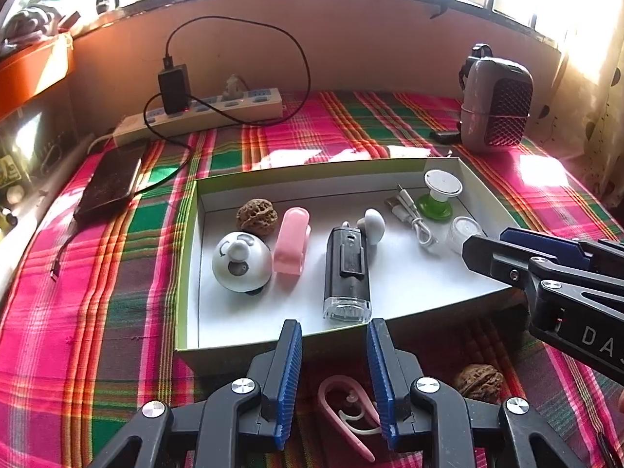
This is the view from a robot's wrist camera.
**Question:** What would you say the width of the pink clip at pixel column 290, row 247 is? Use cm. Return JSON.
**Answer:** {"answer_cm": 2.1}

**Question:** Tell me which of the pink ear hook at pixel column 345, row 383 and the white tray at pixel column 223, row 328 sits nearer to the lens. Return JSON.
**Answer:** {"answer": "pink ear hook"}

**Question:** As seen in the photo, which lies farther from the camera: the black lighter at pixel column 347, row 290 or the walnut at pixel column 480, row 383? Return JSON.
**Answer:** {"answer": "black lighter"}

